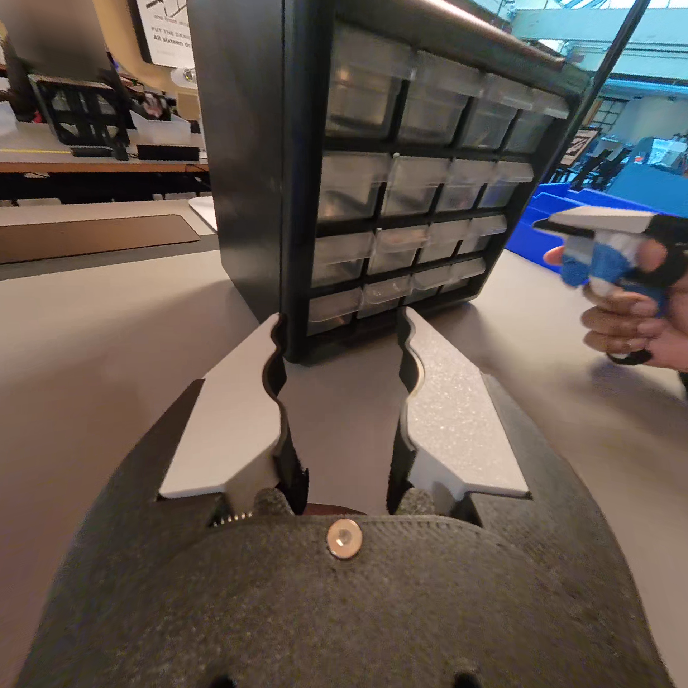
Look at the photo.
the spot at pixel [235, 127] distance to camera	18.2 cm.
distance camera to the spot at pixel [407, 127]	17.2 cm.
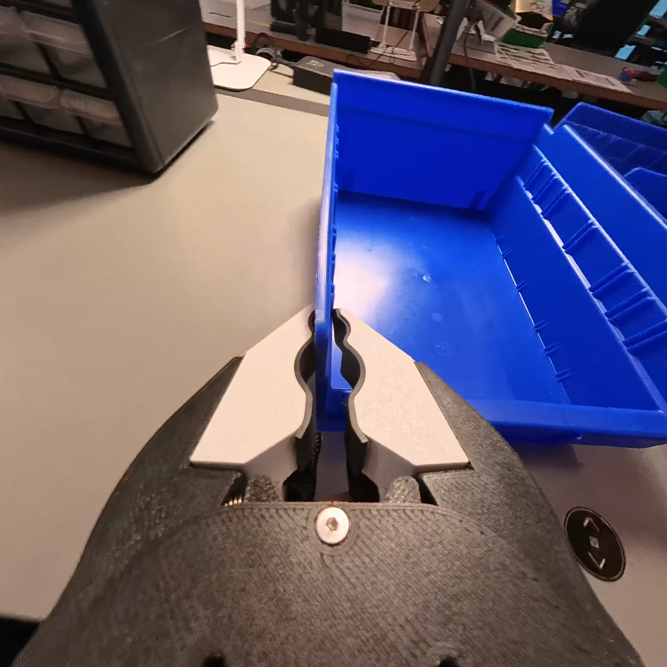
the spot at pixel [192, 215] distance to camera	27.1 cm.
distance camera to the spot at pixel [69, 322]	19.5 cm.
